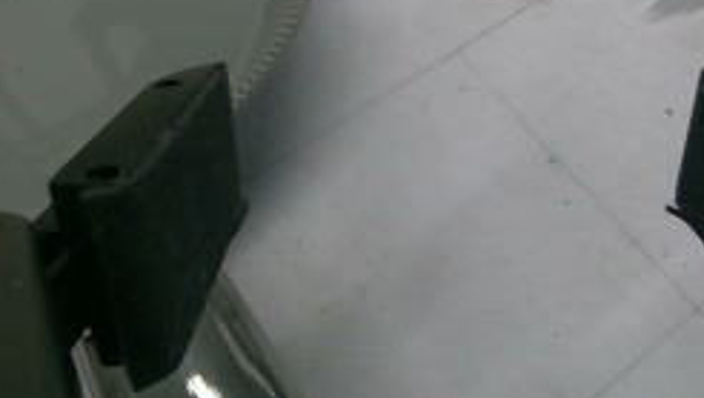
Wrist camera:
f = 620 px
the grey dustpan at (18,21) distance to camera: 19.6 centimetres
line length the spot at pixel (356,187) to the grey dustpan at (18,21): 11.8 centimetres
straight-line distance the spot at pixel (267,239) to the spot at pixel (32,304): 9.4 centimetres
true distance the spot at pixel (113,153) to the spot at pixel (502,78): 11.7 centimetres
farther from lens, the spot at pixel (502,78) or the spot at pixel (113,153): The spot at pixel (502,78)
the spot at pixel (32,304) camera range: 6.5 centimetres
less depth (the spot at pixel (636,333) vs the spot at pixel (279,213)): The spot at pixel (636,333)
